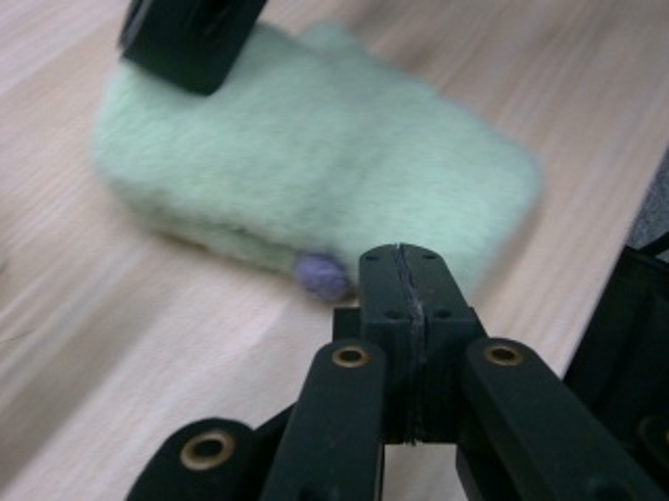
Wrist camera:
**Quick one: how much further out is pixel x=552, y=34 than pixel x=327, y=157 in cm?**
5.4 centimetres.

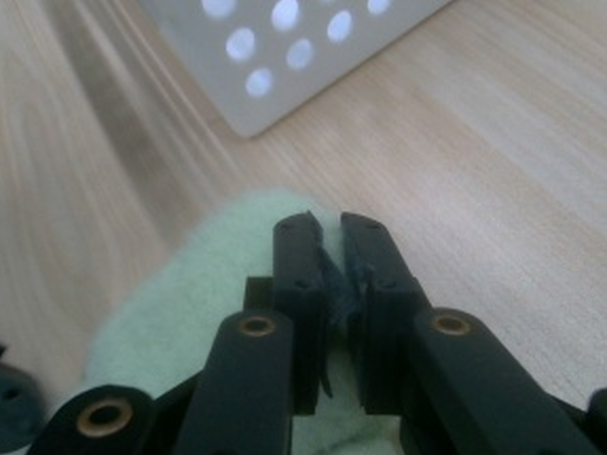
**Quick one: how much further out is the cloth at x=185, y=293 than pixel x=394, y=384 in cm?**
5.1 centimetres.

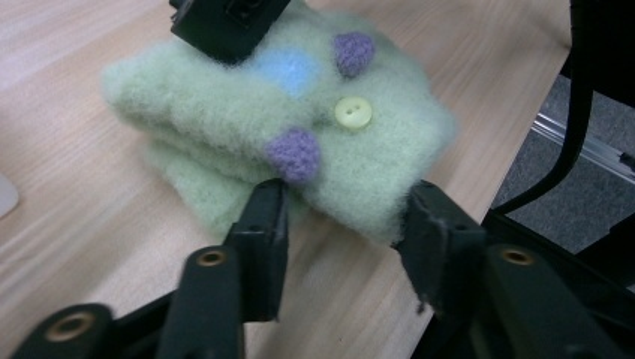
**Quick one: how much further out is pixel x=163, y=30 than pixel x=303, y=174 in cm?**
7.9 centimetres.

